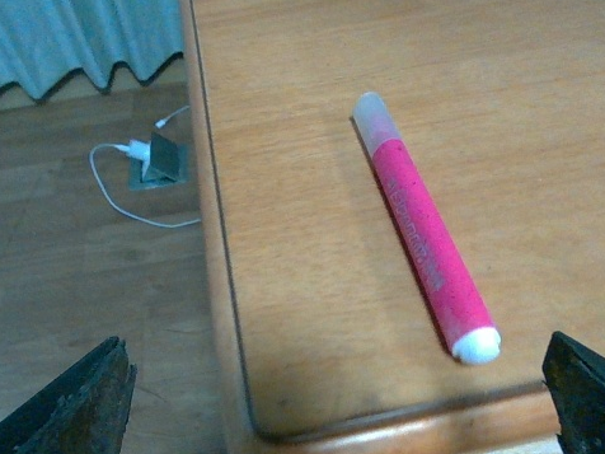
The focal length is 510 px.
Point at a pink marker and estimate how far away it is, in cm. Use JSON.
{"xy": [425, 229], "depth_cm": 18.2}
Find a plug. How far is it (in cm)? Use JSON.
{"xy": [139, 149], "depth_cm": 101.4}
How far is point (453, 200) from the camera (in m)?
0.207
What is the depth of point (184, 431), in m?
0.698
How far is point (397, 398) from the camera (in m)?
0.156
